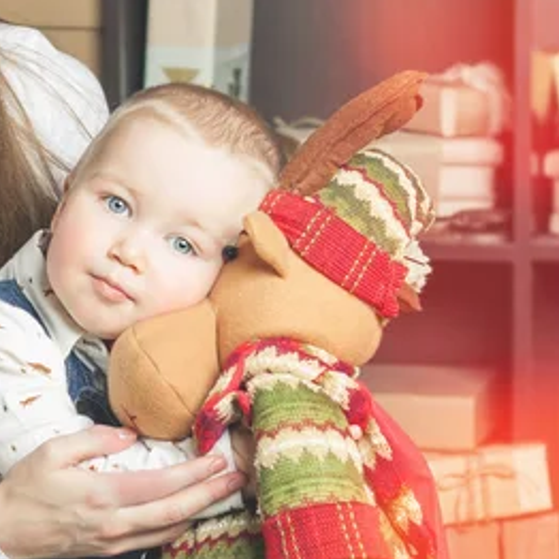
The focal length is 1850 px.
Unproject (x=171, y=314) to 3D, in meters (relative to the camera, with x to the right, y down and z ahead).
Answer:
(-0.07, 0.02, 1.28)

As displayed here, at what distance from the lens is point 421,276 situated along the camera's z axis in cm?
136

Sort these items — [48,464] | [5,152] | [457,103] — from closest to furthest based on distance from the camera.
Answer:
[48,464] < [5,152] < [457,103]

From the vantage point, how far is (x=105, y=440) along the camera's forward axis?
50.9 inches

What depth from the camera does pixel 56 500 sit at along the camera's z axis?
1.25 metres

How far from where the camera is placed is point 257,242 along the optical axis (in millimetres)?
1248

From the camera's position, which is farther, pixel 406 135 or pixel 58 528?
pixel 406 135

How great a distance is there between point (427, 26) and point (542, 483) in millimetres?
832

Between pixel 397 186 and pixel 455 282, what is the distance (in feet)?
3.94

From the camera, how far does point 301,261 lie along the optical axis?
4.19 ft

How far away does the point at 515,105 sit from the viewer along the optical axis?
221 centimetres

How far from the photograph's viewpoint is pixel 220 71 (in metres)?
2.30

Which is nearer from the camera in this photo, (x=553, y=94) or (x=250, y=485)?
(x=250, y=485)

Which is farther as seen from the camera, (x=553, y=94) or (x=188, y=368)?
(x=553, y=94)

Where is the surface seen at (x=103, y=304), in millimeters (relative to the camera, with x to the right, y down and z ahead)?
(-123, 17, 1295)

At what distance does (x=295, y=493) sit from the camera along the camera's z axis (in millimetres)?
1192

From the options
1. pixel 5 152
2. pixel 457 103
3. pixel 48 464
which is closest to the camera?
pixel 48 464

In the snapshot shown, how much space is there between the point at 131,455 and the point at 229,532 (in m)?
0.09

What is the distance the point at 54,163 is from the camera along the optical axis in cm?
160

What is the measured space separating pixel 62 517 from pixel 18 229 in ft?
1.11

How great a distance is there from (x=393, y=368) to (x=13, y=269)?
1.09 meters

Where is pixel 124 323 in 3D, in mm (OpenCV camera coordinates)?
(-109, 31, 1299)

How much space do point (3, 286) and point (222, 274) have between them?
0.17m
